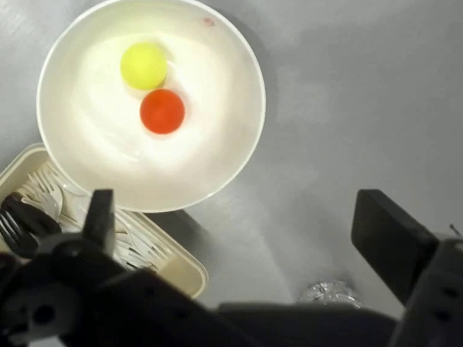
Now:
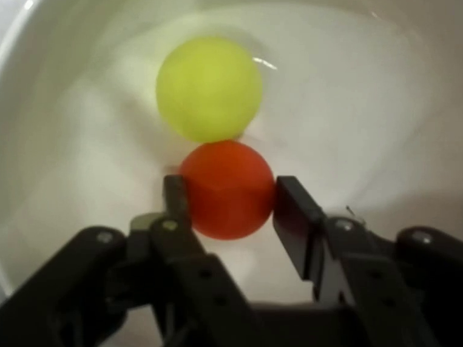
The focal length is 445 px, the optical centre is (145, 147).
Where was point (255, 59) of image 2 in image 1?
[170, 59]
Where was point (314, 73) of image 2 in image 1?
[195, 71]
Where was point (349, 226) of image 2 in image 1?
on the gripper
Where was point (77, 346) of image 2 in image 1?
on the gripper
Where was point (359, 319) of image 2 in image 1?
on the gripper
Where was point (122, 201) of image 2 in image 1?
[96, 112]
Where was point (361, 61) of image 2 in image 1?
[213, 70]
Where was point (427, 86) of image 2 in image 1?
[233, 86]
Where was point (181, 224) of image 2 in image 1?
on the gripper
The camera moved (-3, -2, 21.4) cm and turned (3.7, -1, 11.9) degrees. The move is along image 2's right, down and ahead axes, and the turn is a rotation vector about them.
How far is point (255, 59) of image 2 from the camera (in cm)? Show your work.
Match in image 1: (170, 59)
Lens distortion: small
Without the rotation = (170, 59) rotated by (-3.7, 1, -11.9) degrees = (162, 84)
Shift in x = 162 − 255 = -93 px
Pixels from centre = 162 − 145 = 17 px
Depth = (focal length × move right − pixels from centre × move ahead) / shift = (445 × (-3) − 17 × 21.4) / (-93) = (-1335 − 363.8) / (-93) = -1698.8 / (-93) = 18.3 cm
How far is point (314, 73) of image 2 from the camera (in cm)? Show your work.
Match in image 1: (195, 71)
Lens distortion: small
Without the rotation = (195, 71) rotated by (-3.7, 1, -11.9) degrees = (189, 91)
Shift in x = 189 − 314 = -125 px
Pixels from centre = 189 − 145 = 44 px
Depth = (focal length × move right − pixels from centre × move ahead) / shift = (445 × (-3) − 44 × 21.4) / (-125) = (-1335 − 941.6) / (-125) = -2276.6 / (-125) = 18.2 cm
